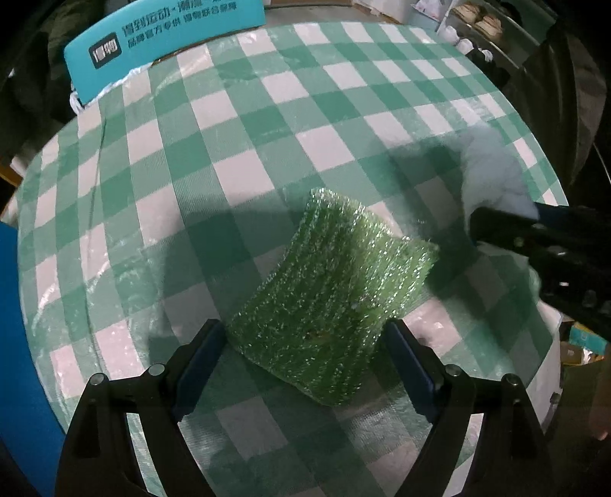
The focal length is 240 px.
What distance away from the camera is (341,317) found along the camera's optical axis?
0.111m

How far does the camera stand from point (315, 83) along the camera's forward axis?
0.157 meters

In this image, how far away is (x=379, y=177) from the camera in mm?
148

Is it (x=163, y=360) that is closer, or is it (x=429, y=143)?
(x=163, y=360)

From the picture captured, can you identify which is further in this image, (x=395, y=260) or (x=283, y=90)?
(x=283, y=90)

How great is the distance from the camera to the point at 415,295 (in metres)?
0.119

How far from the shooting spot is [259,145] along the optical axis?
14.3cm

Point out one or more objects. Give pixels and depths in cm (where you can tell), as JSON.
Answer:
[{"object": "blue panel", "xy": [19, 344]}, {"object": "green-and-white checked table", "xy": [237, 161], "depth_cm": 13.9}, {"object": "glittery green sponge cloth", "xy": [332, 298], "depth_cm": 11.4}]

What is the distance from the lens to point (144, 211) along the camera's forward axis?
12.3cm

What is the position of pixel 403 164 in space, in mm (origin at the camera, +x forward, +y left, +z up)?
(152, -73, 68)

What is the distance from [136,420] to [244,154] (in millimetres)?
188

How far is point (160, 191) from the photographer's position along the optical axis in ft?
0.419

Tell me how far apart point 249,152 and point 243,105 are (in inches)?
1.84

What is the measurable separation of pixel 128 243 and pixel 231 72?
0.159 metres

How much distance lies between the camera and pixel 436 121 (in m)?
0.164

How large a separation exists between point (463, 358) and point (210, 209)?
0.606 feet

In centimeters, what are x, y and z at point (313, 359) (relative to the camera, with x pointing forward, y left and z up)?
(10.6, -0.4, -4.9)
